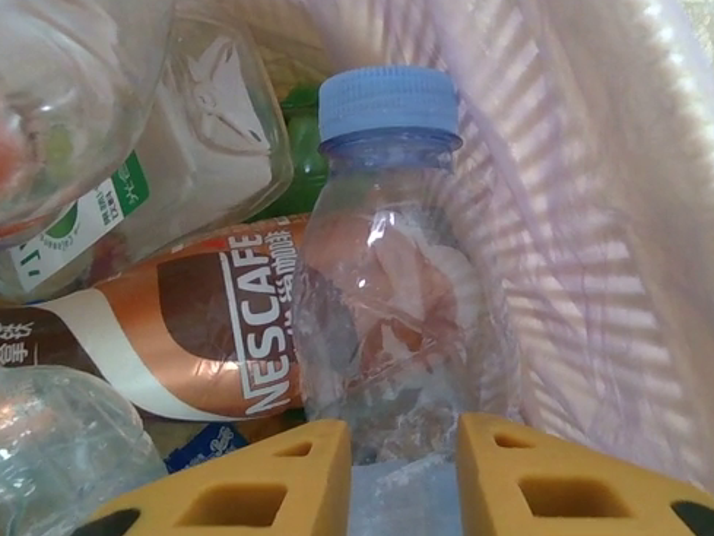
Find the depth of the bin @ (x=634, y=206). Use metres. 0.073
Find the depth of the surface at (x=564, y=53). Use metres. 0.073
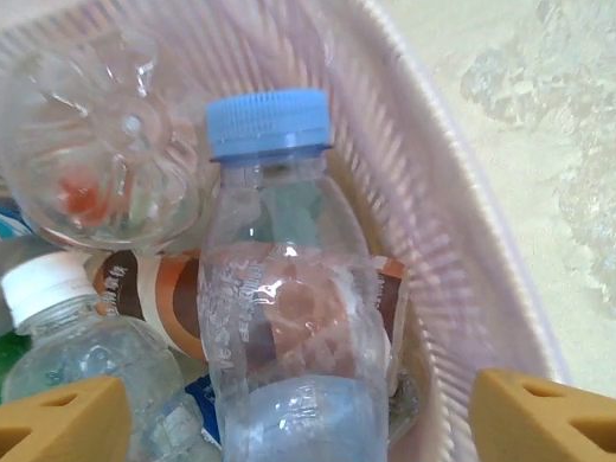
Find the depth of the brown-labelled bottle @ (x=161, y=297). Use metres. 0.193
Find the depth of the white-capped bottle @ (x=65, y=321). Use metres. 0.167
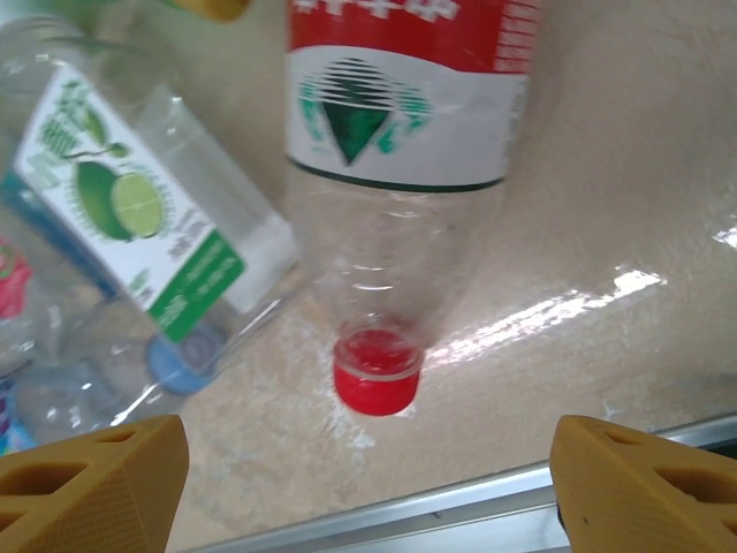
Find the depth of the surface at (x=214, y=30). Use metres. 0.172
Find the depth of the surface at (x=653, y=430). Use metres. 0.162
